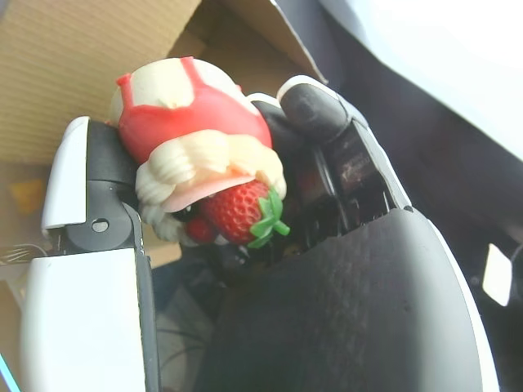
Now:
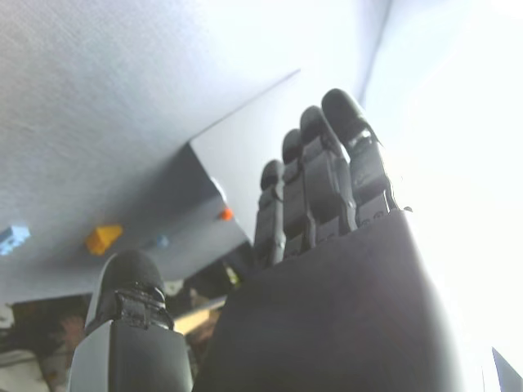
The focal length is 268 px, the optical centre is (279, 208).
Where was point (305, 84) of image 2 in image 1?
out of view
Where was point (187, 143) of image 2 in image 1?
out of view
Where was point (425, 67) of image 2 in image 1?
out of view
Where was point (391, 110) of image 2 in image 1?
out of view
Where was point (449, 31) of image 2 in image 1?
out of view
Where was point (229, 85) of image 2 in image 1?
out of view
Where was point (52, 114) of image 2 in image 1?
out of view
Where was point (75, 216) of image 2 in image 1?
out of view
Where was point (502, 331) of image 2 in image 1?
out of view
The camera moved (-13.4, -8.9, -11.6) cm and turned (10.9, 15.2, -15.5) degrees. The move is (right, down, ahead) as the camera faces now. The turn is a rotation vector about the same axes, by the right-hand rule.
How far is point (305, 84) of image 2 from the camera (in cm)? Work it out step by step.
Same point in image 1: out of view, so can't triangulate
Depth ≈ 27.9 cm
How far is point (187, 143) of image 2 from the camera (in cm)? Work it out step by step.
Same point in image 1: out of view, so can't triangulate
Depth ≈ 28.2 cm
